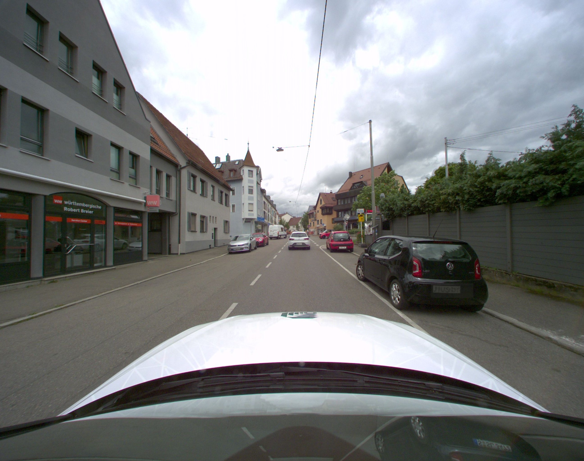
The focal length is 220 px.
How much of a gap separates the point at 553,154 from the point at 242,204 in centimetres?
3826

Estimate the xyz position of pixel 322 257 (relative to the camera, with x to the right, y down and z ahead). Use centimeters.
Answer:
(148, 156, 1238)

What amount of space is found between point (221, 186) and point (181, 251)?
10.2m

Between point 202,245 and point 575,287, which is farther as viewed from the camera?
point 202,245

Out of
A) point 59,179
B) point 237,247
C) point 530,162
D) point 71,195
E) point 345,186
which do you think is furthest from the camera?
point 345,186

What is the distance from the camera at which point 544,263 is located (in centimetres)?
507

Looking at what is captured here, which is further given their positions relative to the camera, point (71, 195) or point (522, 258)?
point (71, 195)

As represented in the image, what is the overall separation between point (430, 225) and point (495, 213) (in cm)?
307

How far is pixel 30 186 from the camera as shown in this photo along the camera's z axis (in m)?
6.84

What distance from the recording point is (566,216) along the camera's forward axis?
183 inches

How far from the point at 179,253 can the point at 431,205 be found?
15.8 m

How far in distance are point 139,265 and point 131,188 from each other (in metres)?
3.84

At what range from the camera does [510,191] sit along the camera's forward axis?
555 centimetres

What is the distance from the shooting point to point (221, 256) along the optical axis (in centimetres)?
1532

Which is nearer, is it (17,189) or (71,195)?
(17,189)

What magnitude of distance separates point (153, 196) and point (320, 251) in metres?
10.6

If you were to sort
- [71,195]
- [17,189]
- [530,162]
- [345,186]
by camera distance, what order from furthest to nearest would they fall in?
1. [345,186]
2. [71,195]
3. [17,189]
4. [530,162]

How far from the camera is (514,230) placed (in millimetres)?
5706

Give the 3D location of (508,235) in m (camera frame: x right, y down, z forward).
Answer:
(5.66, 0.17, 5.82)

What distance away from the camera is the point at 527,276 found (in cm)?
536

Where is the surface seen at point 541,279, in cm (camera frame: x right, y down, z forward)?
(568, 114, 504)

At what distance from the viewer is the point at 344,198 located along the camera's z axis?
163 feet

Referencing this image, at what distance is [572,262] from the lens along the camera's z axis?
14.9 feet
